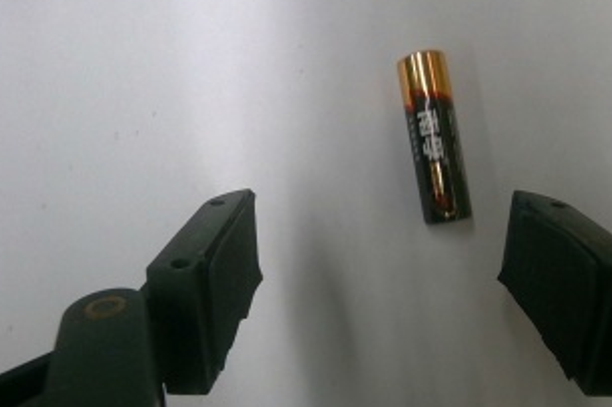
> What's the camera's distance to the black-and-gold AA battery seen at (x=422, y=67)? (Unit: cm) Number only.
12.4
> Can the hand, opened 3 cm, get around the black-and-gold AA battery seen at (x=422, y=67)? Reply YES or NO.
YES
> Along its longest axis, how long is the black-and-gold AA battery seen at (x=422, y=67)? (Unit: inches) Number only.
1.9
